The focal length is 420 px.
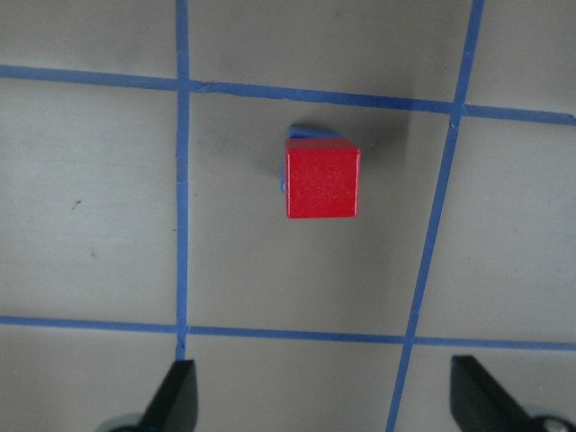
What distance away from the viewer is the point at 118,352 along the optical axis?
433mm

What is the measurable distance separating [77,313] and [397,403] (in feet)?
1.174

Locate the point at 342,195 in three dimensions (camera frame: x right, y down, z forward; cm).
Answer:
(3.3, -1.2, 27.8)

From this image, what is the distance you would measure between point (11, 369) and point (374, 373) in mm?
387

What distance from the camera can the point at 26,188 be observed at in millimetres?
373

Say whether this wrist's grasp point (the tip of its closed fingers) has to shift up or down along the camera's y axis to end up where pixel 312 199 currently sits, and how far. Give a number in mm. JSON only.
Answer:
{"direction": "up", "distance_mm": 69}

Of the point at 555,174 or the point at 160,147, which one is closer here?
the point at 160,147

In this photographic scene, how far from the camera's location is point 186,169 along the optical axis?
0.374m

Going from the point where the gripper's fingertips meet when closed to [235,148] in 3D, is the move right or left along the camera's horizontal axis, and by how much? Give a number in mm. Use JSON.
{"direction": "left", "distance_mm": 62}

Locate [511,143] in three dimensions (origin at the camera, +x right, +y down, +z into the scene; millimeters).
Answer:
(199, -64, 379)

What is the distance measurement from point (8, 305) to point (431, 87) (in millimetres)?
452

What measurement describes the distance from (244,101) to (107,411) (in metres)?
0.369

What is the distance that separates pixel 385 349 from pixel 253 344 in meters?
0.142

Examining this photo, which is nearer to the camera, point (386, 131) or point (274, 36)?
point (274, 36)

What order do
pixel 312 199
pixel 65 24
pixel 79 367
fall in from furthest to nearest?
1. pixel 79 367
2. pixel 65 24
3. pixel 312 199

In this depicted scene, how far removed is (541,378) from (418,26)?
1.327 ft

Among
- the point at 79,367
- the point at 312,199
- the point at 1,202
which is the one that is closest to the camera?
the point at 312,199

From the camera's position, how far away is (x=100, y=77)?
34.6 centimetres

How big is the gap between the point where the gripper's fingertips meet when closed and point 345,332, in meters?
0.289

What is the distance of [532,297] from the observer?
0.433 meters

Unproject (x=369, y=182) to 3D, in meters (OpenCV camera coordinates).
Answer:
(0.070, -0.029, 0.385)

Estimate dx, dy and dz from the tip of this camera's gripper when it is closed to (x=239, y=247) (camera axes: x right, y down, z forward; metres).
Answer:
(-0.062, -0.027, 0.241)

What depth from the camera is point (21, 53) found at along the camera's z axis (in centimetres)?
33.6

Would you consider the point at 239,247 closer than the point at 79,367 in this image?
Yes

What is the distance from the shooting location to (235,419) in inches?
18.46

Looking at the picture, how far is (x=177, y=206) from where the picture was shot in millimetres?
385

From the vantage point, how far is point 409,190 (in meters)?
0.390
